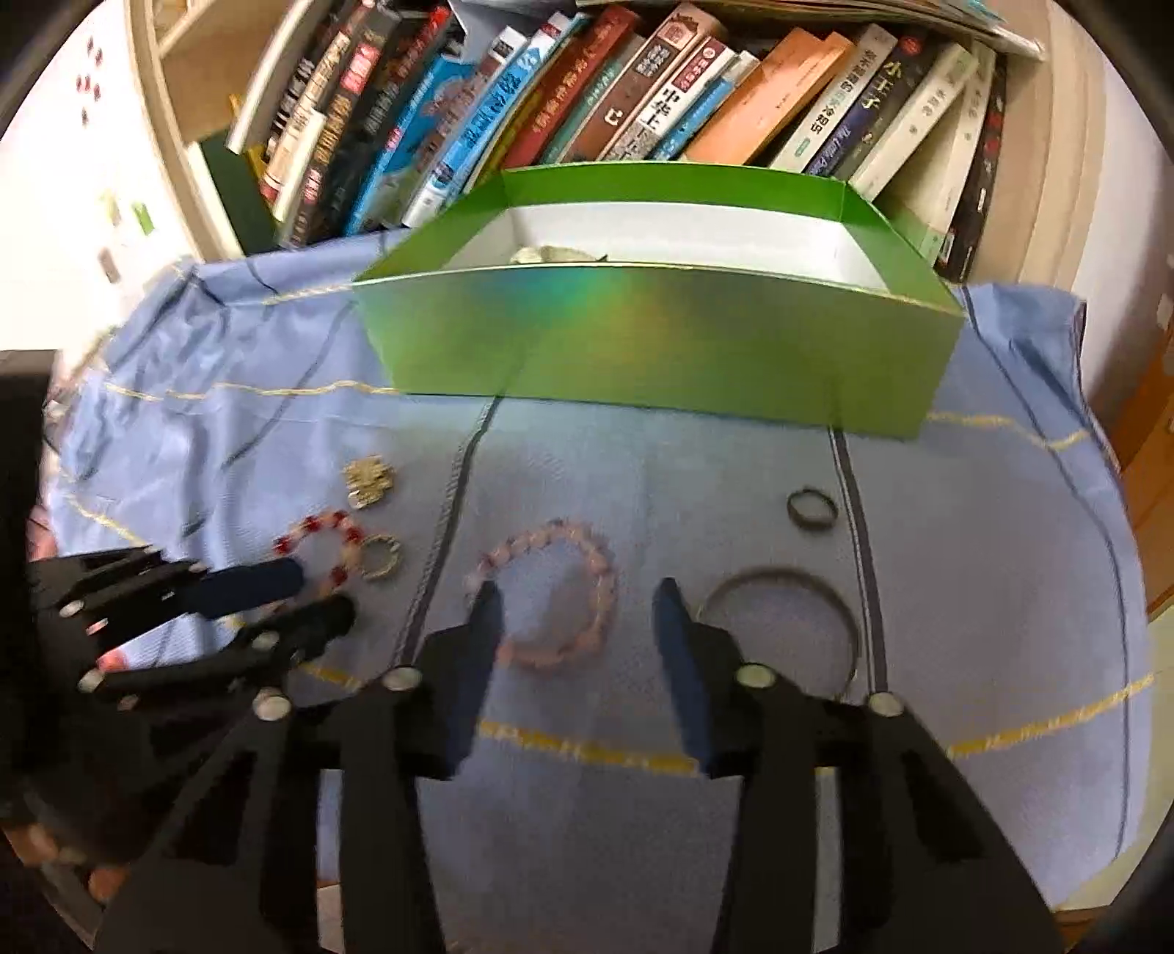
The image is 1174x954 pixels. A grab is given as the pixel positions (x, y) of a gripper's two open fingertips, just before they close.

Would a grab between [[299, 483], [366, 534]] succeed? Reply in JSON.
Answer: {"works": false, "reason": "misses"}

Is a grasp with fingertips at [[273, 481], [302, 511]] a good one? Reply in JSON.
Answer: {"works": false, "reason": "misses"}

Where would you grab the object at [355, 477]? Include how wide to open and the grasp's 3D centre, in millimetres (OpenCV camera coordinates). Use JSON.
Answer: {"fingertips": [[343, 461], [401, 506]], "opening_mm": 53, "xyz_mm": [-99, 2, 196]}

